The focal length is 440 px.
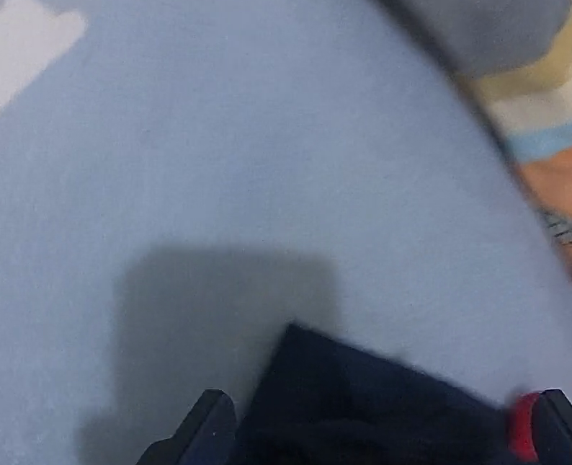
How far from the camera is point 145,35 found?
0.208m

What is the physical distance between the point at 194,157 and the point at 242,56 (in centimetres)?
7.5

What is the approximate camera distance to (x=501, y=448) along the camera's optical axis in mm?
235

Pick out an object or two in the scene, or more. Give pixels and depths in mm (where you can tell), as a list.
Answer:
- long patchwork bolster [568,81]: 292 mm
- light blue bed sheet [173,153]: 198 mm
- red collar [524,427]

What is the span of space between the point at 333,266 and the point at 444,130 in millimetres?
175

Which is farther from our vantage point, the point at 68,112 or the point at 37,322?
the point at 68,112

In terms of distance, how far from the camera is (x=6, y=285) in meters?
0.141

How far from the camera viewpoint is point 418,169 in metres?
0.297

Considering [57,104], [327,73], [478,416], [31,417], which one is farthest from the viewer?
[327,73]

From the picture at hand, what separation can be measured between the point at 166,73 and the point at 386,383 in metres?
0.194

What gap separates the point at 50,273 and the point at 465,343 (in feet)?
0.810

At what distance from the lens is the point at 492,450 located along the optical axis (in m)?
0.229

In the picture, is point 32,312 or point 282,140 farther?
point 282,140

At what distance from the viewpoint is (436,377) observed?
0.780ft

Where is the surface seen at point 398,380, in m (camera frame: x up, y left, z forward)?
(-0.078, -0.058, 0.220)

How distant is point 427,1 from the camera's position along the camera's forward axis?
0.959ft

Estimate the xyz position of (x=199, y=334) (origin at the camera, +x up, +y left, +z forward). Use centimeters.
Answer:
(-4.1, 3.7, 17.8)

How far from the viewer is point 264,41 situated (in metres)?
0.253
